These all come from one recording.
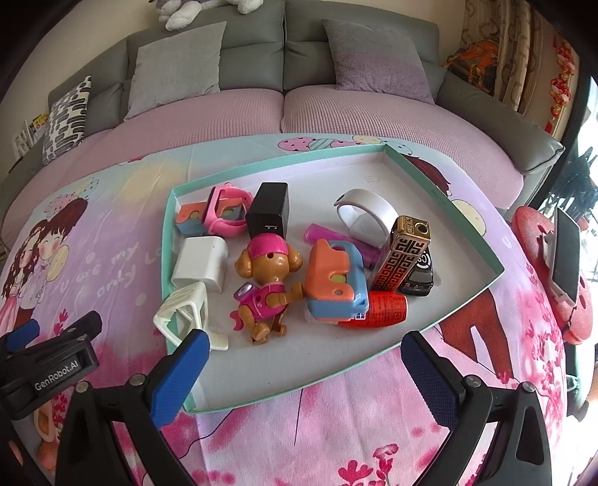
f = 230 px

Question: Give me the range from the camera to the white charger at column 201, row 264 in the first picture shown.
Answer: ~169 mm

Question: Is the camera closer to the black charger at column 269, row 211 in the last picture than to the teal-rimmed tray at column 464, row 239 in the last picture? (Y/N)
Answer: Y

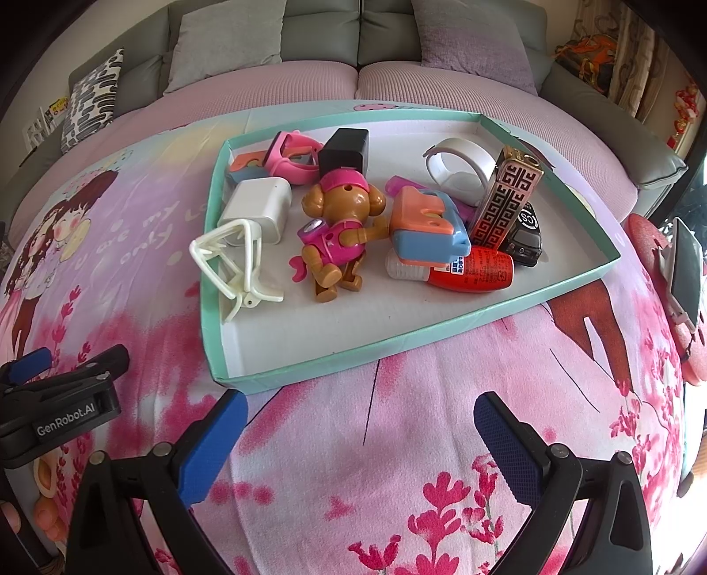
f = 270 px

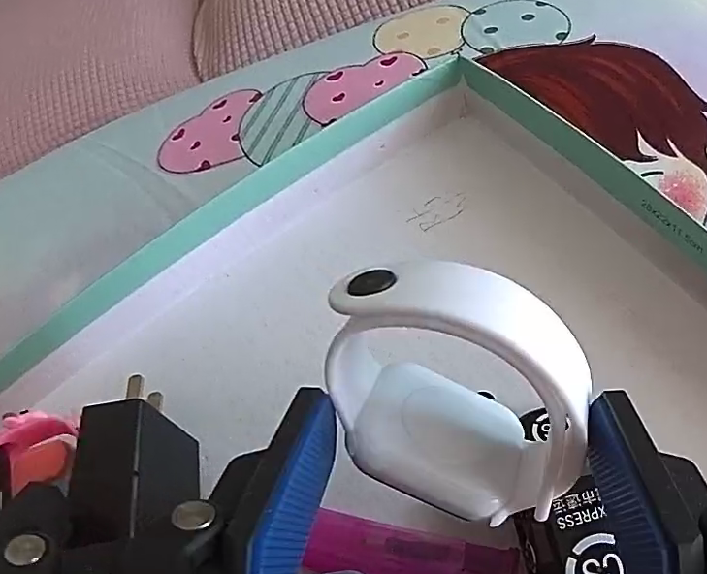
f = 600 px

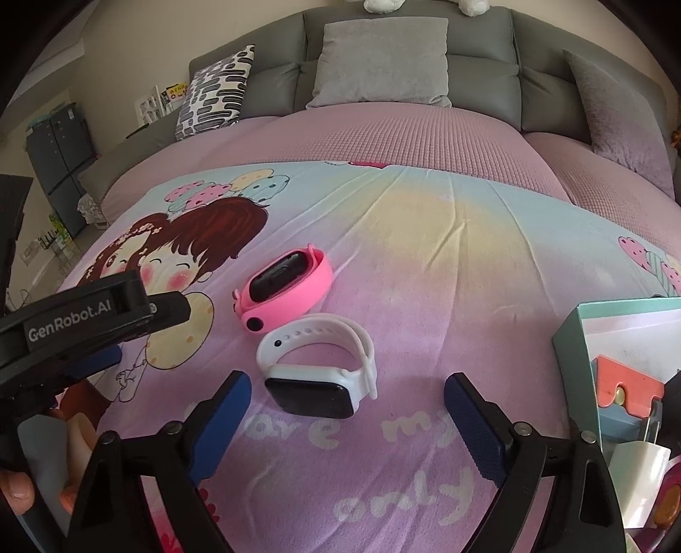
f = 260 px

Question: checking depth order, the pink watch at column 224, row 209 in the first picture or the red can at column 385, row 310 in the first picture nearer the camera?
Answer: The red can

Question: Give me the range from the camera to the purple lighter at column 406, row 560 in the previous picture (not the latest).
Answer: ~151 mm

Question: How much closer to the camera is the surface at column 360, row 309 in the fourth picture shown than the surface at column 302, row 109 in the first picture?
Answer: 337 mm

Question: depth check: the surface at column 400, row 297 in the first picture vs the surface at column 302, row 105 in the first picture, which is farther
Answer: The surface at column 302, row 105 in the first picture

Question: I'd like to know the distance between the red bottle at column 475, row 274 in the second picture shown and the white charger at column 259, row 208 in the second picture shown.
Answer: ~134 mm

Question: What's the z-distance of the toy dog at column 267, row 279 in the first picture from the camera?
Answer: ~160 mm

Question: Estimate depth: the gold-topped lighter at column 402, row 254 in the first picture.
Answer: ~130 mm

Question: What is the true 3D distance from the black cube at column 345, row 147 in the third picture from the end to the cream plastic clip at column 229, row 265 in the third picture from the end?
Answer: ~107 mm

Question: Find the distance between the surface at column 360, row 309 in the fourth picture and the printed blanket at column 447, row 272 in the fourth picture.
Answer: ~61 mm

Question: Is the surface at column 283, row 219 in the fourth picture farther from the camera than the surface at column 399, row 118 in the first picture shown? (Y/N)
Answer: N

